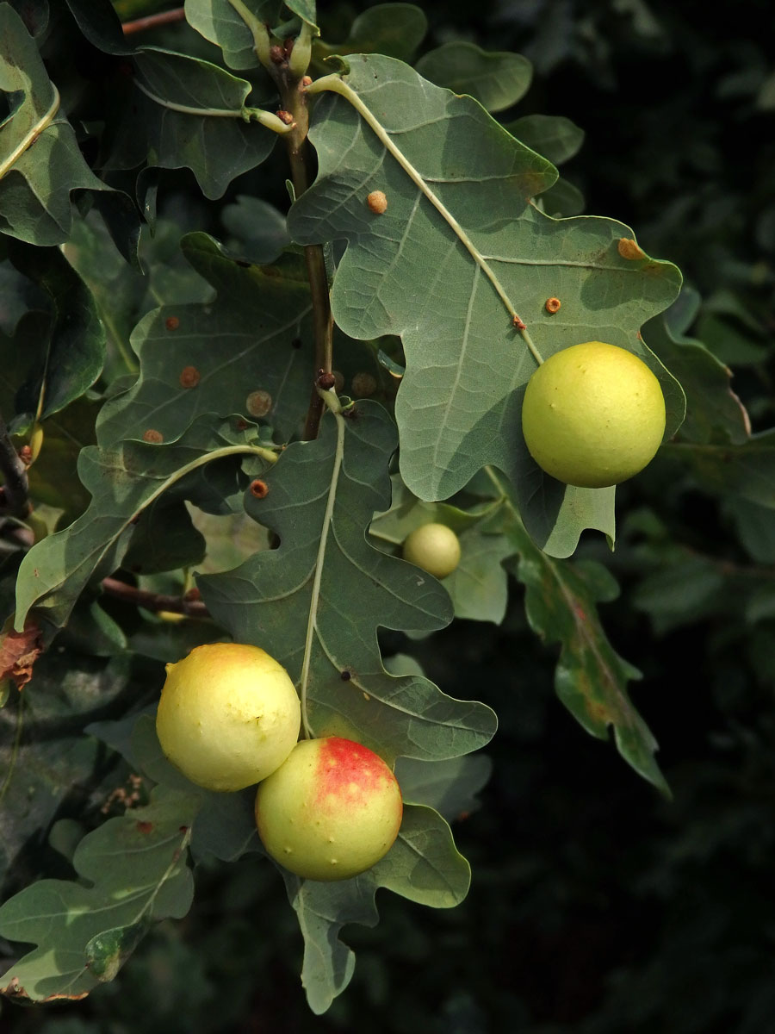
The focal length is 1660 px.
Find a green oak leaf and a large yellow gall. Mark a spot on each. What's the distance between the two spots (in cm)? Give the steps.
Green oak leaf: pixel (466, 278), depth ≈ 22.7 cm
Large yellow gall: pixel (227, 715), depth ≈ 21.3 cm
Offset in the image plane ≈ 6.6 cm
Depth offset = 22.7 − 21.3 = 1.4 cm
Total distance = √(offset in the image plane² + depth offset²) = √(6.6² + 1.4²) = 6.7 cm
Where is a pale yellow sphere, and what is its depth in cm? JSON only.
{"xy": [329, 810], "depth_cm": 21.5}
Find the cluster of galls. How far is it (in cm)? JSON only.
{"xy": [290, 774], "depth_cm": 22.0}
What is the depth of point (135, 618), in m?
0.273
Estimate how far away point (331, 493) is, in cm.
23.4
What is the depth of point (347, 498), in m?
0.234
